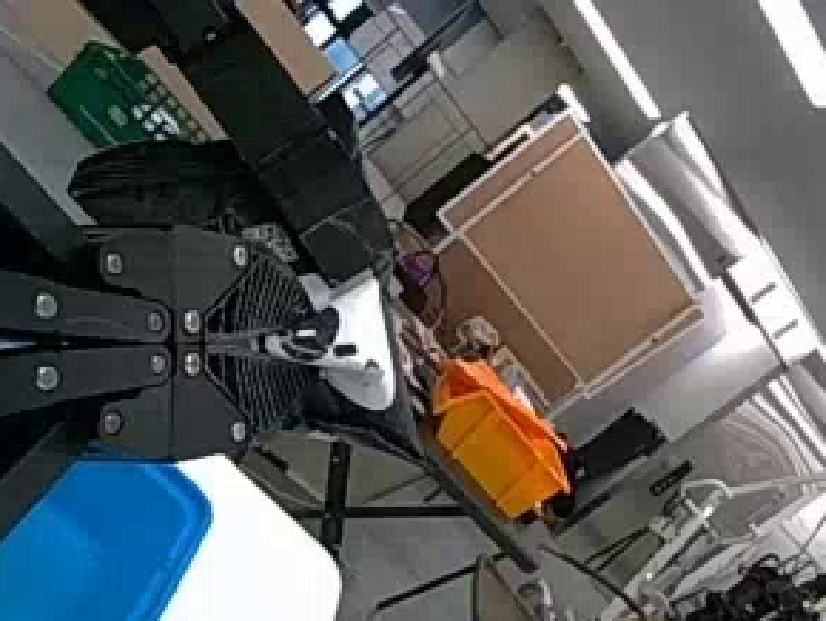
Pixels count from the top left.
Prompt: is the orange plastic bin located at x=497, y=437 thinner than 30 cm across
Response: yes

Prompt: What's the distance between the orange plastic bin located at x=497, y=437 and the blue plastic bin located at x=81, y=576 in cm? Leave out the unit.
Response: 97.6

Prompt: how long the orange plastic bin located at x=497, y=437 is in cm? Leave out the unit.
Response: 35.4

